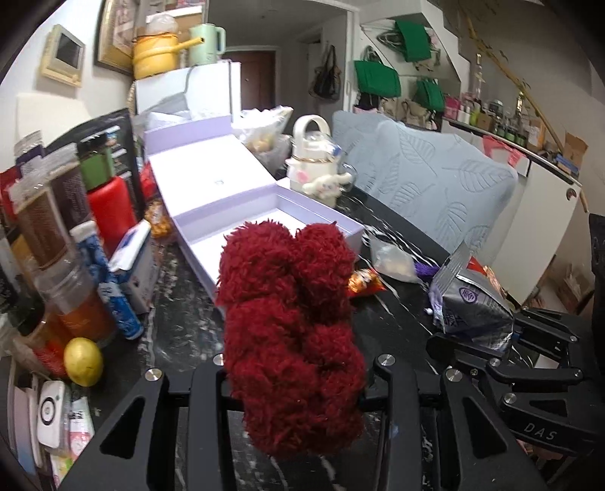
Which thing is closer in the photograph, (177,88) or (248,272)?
(248,272)

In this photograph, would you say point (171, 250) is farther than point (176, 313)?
Yes

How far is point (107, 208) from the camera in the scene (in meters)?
0.247

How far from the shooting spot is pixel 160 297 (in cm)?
28.5

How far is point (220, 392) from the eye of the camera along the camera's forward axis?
63 mm

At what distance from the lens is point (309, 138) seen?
0.384m

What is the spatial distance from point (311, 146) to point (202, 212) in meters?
0.224

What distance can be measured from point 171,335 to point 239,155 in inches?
15.82

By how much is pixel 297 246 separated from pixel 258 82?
4169mm

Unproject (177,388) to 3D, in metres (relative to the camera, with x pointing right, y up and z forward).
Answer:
(-0.044, -0.047, 0.064)

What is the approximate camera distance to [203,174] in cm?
41.5

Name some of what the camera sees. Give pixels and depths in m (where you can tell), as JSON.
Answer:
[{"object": "fluffy dark red plush toy", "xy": [291, 314], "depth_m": 0.067}, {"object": "red bottle", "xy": [110, 212], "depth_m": 0.253}, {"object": "lemon", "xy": [83, 361]}, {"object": "grey leaf-pattern chair", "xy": [435, 189], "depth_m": 0.512}]

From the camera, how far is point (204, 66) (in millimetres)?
729

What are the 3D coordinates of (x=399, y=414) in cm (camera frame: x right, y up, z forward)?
(2.8, -4.6, 5.1)

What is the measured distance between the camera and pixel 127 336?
0.213 m

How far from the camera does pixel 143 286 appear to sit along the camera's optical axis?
0.260 metres

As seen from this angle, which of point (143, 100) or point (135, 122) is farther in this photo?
point (143, 100)

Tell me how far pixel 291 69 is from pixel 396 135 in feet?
10.518
